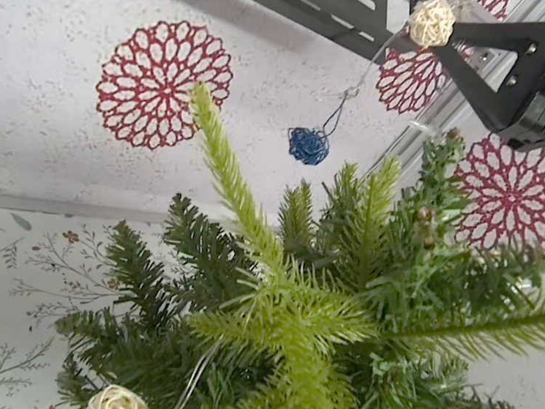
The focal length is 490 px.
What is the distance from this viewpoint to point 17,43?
0.482 metres

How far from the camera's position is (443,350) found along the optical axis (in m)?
0.210

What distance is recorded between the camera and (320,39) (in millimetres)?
652

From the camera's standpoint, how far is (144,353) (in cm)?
28.7

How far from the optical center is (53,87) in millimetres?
528

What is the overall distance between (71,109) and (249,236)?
444 millimetres

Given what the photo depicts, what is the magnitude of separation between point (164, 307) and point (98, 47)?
316 millimetres

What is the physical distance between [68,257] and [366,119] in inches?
19.56

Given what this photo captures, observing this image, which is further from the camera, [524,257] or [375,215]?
[375,215]

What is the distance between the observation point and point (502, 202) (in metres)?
0.782

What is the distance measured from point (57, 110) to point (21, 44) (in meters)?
0.081

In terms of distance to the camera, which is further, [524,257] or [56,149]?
[56,149]

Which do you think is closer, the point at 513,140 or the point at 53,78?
the point at 513,140

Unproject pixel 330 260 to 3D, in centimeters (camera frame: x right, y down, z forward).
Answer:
(2.7, 2.7, 24.3)

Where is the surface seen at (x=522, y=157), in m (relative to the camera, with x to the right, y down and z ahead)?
(0.370, -0.061, 0.768)

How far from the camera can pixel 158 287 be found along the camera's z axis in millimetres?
319

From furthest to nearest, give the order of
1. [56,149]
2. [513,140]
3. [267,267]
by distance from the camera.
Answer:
[56,149] > [513,140] > [267,267]

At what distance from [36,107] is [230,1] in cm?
23.8

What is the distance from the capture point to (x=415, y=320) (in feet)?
0.702

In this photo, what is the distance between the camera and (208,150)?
0.179 m

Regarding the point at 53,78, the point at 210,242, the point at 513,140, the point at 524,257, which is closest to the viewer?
the point at 524,257

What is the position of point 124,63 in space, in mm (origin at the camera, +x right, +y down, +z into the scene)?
(-165, -142, 546)

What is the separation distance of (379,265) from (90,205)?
0.507 metres
